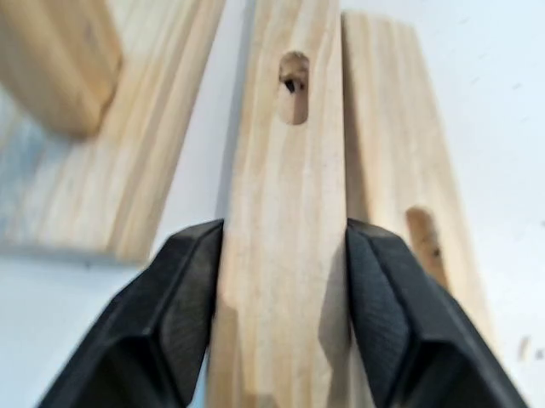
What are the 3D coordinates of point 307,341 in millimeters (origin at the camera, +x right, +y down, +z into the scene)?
(9, 37, 76)

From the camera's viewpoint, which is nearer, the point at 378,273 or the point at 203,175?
the point at 378,273

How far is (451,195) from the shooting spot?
102mm

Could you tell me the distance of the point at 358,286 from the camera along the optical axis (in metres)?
0.077

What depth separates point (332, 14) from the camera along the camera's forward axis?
4.88 inches

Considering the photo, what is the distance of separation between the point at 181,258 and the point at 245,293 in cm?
2.3

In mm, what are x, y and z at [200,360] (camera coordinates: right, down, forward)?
(-21, 40, 71)

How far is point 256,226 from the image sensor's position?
87mm

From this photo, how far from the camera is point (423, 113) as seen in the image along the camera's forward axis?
0.383 feet

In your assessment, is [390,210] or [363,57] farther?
[363,57]

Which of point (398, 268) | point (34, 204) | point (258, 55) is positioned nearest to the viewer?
point (398, 268)

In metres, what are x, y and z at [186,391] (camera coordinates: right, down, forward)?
(-0.022, 0.043, 0.063)

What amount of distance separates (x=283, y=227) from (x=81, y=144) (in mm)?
80

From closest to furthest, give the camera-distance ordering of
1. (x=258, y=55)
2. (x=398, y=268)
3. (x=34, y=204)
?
(x=398, y=268), (x=34, y=204), (x=258, y=55)

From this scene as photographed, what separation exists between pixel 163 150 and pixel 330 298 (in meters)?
0.085

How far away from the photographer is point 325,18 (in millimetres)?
123

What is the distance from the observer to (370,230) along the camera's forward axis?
80 mm

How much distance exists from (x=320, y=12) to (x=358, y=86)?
0.137 ft

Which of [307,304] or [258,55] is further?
[258,55]

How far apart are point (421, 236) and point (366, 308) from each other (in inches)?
1.77

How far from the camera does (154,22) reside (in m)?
0.125

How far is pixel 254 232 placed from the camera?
3.37 inches

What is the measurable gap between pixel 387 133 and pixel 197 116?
85mm
